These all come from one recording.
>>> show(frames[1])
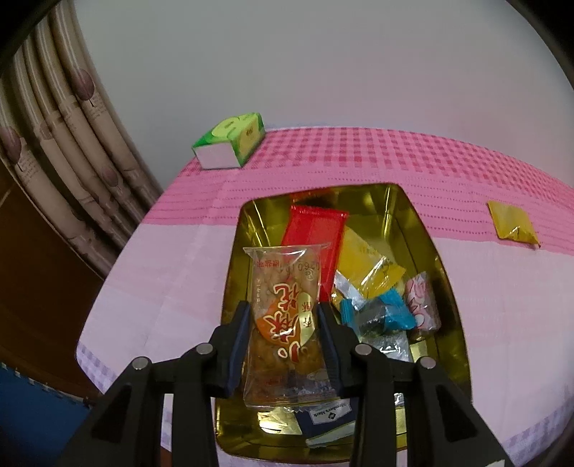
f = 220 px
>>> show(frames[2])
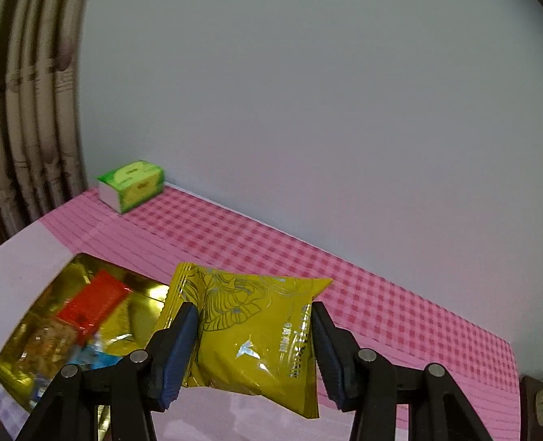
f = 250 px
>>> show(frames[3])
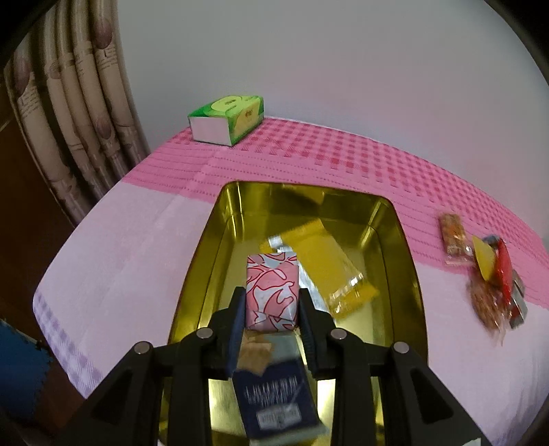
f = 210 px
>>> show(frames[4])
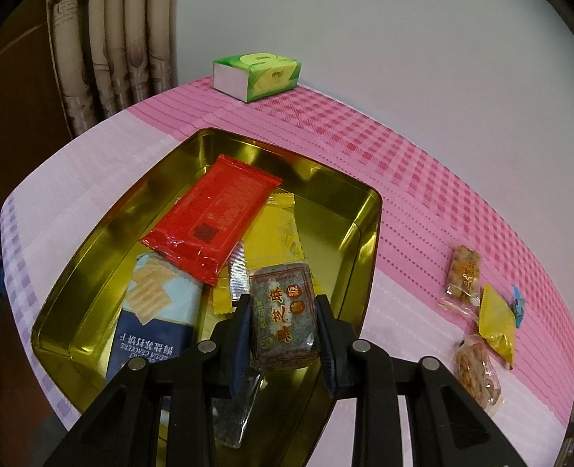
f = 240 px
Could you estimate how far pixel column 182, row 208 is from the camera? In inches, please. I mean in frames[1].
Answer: 13.4 inches
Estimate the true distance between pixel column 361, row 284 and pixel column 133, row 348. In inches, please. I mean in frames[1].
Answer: 10.4 inches
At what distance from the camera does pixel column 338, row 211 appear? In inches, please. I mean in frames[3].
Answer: 8.6 inches
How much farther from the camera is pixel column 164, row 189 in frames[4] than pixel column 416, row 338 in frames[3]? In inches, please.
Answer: 2.4 inches
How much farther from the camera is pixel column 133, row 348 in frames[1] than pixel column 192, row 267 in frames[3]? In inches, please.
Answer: 2.3 inches
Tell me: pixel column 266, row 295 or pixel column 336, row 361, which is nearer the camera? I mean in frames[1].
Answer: Pixel column 336, row 361
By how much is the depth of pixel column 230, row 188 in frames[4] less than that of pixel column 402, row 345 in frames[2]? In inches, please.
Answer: 6.3 inches
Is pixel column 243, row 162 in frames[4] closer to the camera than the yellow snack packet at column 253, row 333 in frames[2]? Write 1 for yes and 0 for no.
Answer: 0
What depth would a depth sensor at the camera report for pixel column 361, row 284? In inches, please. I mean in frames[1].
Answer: 7.1 inches
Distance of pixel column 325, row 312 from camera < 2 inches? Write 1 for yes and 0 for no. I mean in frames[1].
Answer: 0
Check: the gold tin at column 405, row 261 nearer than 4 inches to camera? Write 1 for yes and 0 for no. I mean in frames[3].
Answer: 0
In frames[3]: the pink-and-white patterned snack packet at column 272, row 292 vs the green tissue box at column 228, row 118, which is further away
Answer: The green tissue box
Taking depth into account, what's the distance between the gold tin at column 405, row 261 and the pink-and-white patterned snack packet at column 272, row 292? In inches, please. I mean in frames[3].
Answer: 4.9 inches
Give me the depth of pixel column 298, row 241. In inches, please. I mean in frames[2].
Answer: 20.0 inches
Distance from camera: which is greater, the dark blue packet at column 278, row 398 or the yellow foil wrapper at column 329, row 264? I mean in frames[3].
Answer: The yellow foil wrapper
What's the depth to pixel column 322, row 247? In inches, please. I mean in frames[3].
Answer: 7.4 inches
